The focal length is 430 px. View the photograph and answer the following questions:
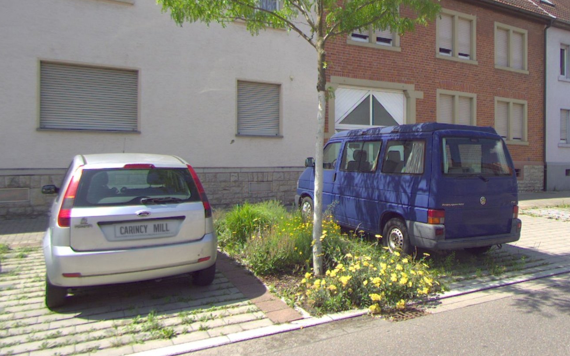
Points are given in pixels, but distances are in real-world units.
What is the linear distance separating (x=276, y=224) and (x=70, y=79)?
22.2 feet

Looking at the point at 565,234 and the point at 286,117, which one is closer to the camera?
the point at 565,234

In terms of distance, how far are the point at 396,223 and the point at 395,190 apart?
1.47 ft

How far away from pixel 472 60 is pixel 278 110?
8.46m

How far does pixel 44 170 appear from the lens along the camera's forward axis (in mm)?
10073

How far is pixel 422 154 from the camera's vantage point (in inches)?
223

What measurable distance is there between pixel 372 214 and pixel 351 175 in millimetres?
754

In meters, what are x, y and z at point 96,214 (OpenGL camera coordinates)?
(-1.72, -0.32, -4.20)

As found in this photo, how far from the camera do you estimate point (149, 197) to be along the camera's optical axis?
4416mm

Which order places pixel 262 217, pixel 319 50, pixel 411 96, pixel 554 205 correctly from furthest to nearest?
pixel 411 96 → pixel 554 205 → pixel 262 217 → pixel 319 50

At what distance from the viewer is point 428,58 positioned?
14815mm

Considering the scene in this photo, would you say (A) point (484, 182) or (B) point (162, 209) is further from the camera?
(A) point (484, 182)

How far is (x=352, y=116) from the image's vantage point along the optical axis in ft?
45.5

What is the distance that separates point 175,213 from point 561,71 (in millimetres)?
20555

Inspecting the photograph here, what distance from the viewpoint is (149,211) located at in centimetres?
435

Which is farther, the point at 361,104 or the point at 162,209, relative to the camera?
the point at 361,104

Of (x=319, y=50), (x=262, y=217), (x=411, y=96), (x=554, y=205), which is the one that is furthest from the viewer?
(x=411, y=96)

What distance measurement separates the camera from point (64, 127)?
1022cm

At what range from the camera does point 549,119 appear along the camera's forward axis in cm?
1801

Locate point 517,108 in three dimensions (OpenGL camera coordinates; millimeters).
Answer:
(9860, 2809, -17239)

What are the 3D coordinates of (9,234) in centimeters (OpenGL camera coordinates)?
(-465, -91, -796)

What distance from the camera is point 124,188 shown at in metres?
4.47

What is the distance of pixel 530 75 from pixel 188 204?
17.8 metres
